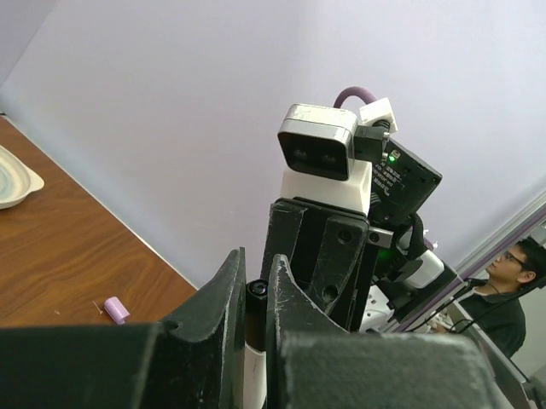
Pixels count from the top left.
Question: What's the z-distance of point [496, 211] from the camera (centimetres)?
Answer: 68.8cm.

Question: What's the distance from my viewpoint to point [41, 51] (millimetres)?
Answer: 726mm.

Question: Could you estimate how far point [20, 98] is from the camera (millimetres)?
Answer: 754mm.

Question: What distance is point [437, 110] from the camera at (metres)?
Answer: 0.658m.

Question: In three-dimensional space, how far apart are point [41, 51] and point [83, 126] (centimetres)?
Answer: 17.9cm.

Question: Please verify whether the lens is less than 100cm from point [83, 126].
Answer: Yes.

